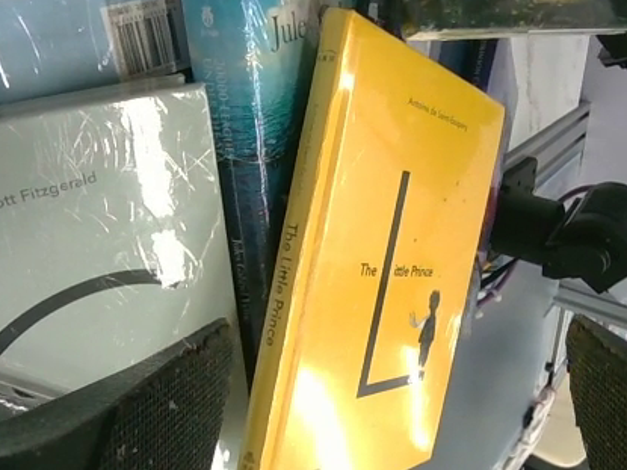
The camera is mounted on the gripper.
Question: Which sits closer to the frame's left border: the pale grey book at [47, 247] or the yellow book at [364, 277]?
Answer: The pale grey book

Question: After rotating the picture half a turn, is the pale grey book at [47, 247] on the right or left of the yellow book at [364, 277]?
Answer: Right

